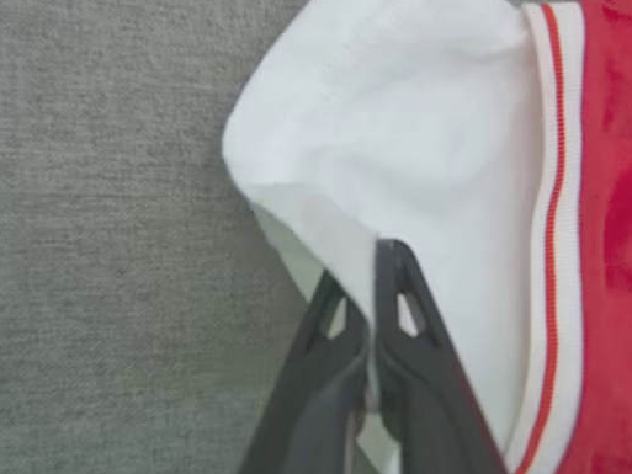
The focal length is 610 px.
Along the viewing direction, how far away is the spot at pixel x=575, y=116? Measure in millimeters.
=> 158mm
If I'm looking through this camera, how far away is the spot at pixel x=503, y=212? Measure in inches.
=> 6.1in
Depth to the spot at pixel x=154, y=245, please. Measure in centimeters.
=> 13.5cm
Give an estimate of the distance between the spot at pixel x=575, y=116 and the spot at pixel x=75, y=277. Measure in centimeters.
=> 13.1cm
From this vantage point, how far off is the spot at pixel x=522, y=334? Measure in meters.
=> 0.154m
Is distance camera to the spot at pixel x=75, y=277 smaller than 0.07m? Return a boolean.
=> false
